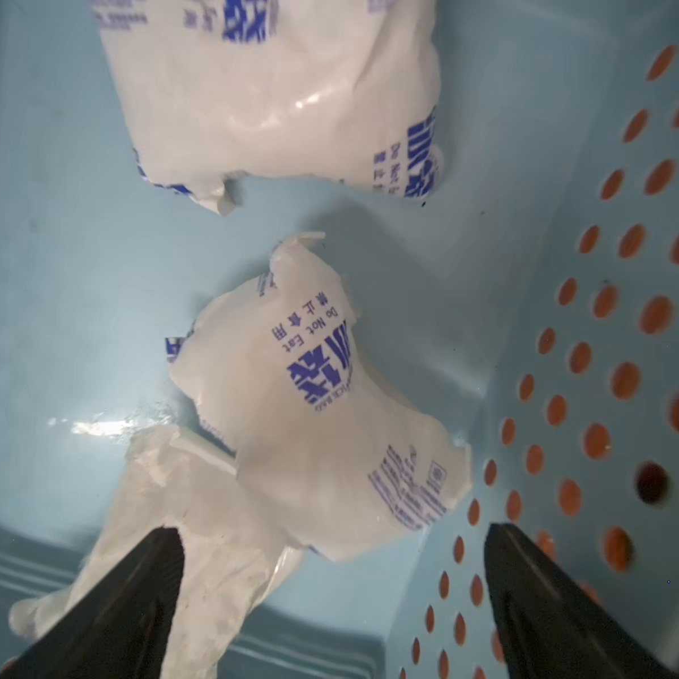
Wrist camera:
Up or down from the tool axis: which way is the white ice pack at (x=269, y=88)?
In the gripper's frame, pointing straight at the white ice pack at (x=269, y=88) requires the gripper to move up.
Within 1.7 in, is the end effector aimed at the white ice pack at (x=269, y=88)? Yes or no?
No
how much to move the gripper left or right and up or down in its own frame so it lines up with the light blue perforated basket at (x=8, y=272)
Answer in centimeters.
Move the gripper 11.8 cm left and 4.5 cm up.
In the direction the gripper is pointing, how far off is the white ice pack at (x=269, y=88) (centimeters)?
3.8 cm.
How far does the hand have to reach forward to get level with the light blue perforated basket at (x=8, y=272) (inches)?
About 2.7 in, forward only.
